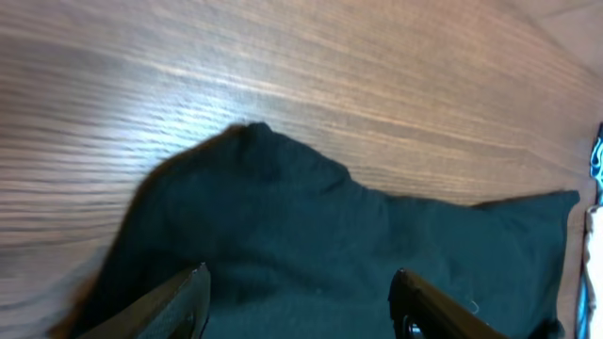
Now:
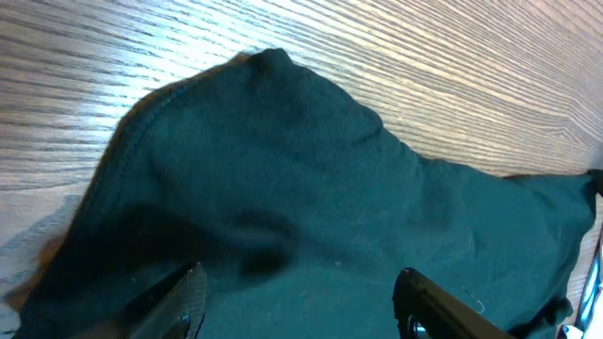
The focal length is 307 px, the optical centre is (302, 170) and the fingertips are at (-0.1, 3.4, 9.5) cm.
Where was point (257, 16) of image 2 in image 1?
[243, 97]
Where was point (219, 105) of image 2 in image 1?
[215, 169]
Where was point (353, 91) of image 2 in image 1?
[325, 146]
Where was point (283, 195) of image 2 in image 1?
[269, 236]
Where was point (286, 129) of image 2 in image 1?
[268, 184]
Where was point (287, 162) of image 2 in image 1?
[271, 210]
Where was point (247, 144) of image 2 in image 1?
[238, 198]
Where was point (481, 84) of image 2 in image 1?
[439, 128]
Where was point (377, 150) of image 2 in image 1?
[342, 195]
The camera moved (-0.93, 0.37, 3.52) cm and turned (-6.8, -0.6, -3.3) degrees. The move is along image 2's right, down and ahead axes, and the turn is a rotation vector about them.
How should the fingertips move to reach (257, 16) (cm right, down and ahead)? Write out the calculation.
Same point in image 1: (243, 97)
Lens distortion: small
With the camera's turn undone = (243, 97) rotated by (6.8, 0.6, 3.3) degrees = (250, 54)
Parallax in y = 54 − 16 = 38 px
Pixels from centre = 54 − 170 = -116 px
Depth = (focal length × move down − pixels from centre × move ahead) / parallax = (307 × 0.37 − (-116) × 3.52) / 38 = (113.59 − (-408.32)) / 38 = 521.91 / 38 = 13.7 cm
Right of the camera = (x − centre x) × depth / focal length = (257 − 302) × 13.7 / 307 = -2.0 cm
Down from the camera = (y − centre y) × depth / focal length = (16 − 170) × 13.7 / 307 = -6.9 cm
Offset = (right, down, depth) − fingertips = (-2.0, -6.9, 13.7) − (-0.1, 3.4, 9.5) = (-1.9, -10.3, 4.2) cm
Between the fingers? no
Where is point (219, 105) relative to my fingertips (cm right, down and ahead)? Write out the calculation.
Same point in image 1: (215, 169)
Lens distortion: small
With the camera's turn undone = (215, 169) rotated by (6.8, 0.6, 3.3) degrees = (219, 127)
Parallax in y = 127 − 105 = 22 px
Pixels from centre = 127 − 170 = -43 px
Depth = (focal length × move down − pixels from centre × move ahead) / parallax = (307 × 0.37 − (-43) × 3.52) / 22 = (113.59 − (-151.36)) / 22 = 264.95 / 22 = 12.0 cm
Right of the camera = (x − centre x) × depth / focal length = (219 − 302) × 12.0 / 307 = -3.2 cm
Down from the camera = (y − centre y) × depth / focal length = (105 − 170) × 12.0 / 307 = -2.5 cm
Offset = (right, down, depth) − fingertips = (-3.2, -2.5, 12.0) − (-0.1, 3.4, 9.5) = (-3.1, -5.9, 2.5) cm
Between the fingers? no
